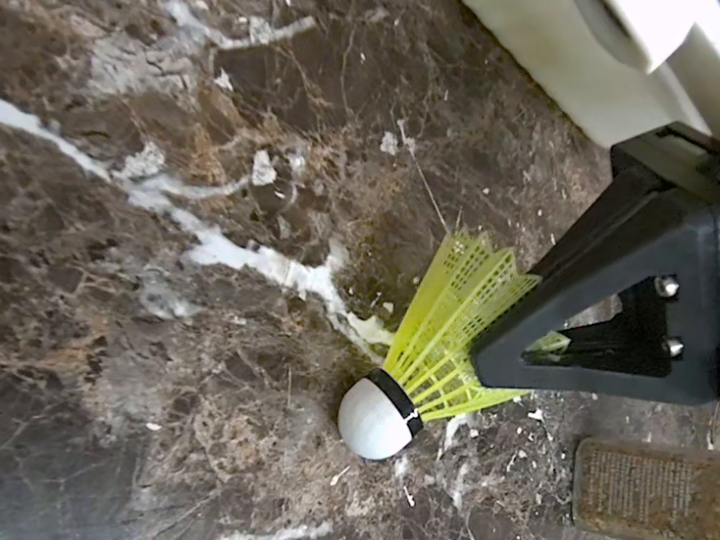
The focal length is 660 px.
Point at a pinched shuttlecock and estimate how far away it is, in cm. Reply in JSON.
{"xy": [426, 385], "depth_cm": 22.5}
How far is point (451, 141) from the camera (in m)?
0.28
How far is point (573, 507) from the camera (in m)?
0.38
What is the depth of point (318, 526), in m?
0.23
